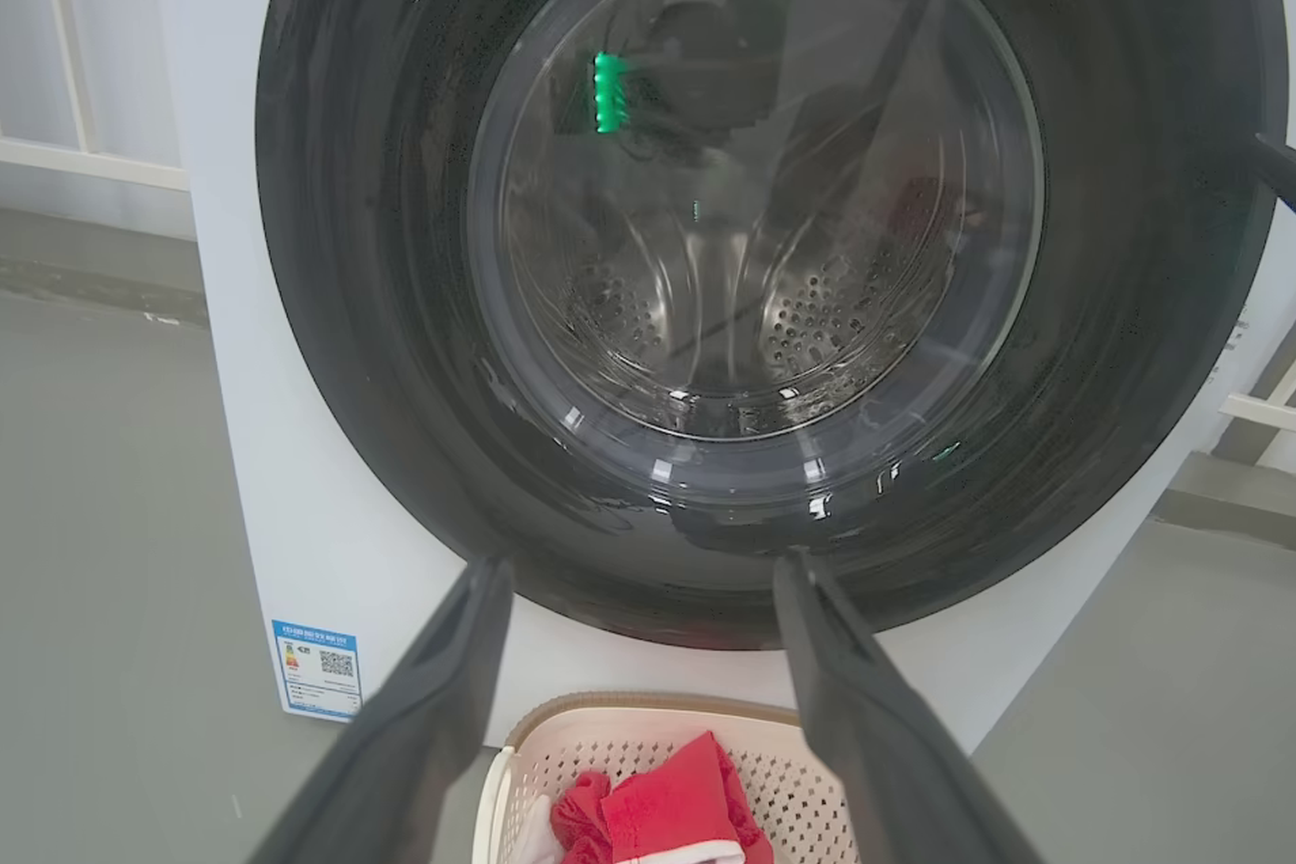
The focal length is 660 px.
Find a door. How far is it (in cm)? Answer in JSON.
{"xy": [343, 265], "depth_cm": 33.9}
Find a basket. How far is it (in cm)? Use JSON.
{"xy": [614, 704], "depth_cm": 52.3}
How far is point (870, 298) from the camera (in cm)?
39.5
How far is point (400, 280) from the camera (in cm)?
35.1
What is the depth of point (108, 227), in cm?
126.3
